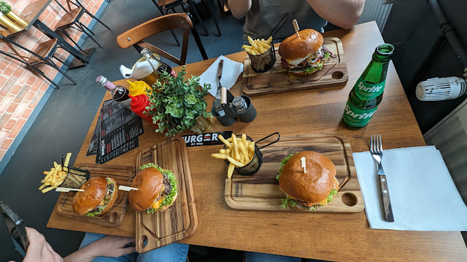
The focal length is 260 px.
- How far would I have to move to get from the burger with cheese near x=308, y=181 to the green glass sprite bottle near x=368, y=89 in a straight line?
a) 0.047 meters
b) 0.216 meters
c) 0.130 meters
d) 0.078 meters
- b
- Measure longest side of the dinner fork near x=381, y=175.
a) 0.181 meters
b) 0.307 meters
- a
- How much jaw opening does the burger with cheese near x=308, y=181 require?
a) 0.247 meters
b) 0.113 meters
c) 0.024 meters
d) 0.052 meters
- b
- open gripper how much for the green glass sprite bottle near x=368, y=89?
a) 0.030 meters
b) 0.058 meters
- b
